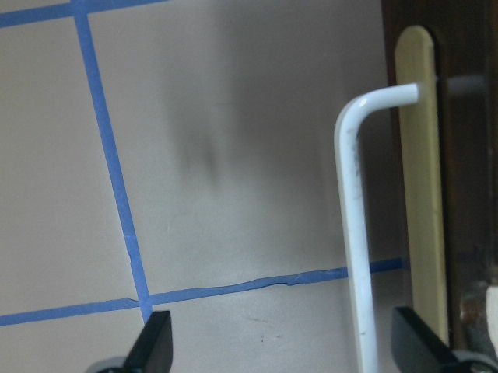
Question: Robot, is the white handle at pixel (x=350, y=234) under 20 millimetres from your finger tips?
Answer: no

